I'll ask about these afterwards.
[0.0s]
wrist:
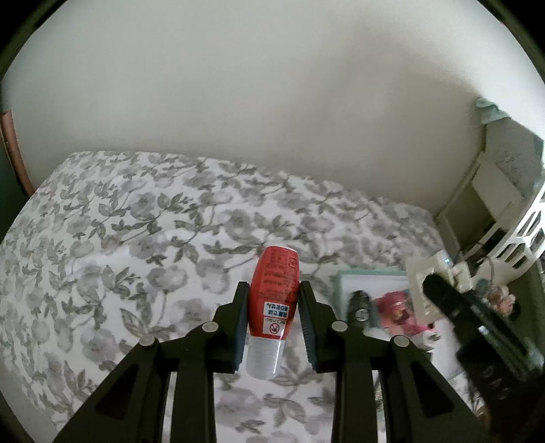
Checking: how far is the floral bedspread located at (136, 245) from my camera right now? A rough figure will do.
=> 31 cm.
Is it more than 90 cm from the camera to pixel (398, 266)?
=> No.
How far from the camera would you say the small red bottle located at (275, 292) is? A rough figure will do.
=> 11 cm.
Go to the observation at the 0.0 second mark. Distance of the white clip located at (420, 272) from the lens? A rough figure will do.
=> 13 cm.
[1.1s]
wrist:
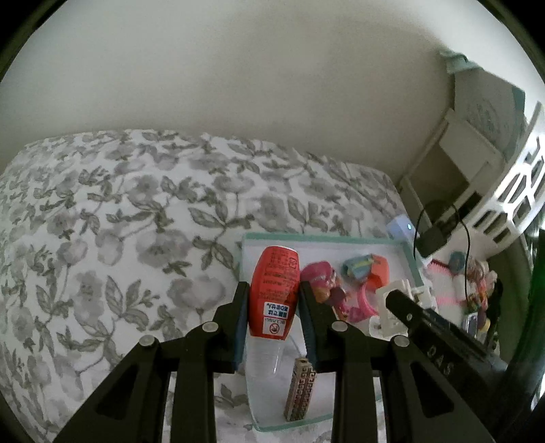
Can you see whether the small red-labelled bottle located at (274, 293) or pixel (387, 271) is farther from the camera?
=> Pixel (387, 271).
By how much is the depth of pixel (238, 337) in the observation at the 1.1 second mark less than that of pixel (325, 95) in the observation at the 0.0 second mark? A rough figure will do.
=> 31 cm.
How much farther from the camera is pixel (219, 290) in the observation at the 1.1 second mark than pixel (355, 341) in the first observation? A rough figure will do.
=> 17 cm.
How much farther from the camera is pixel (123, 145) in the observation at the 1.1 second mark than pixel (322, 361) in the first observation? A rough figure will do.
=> 28 cm.
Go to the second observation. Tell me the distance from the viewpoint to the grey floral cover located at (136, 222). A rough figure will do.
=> 26 cm.
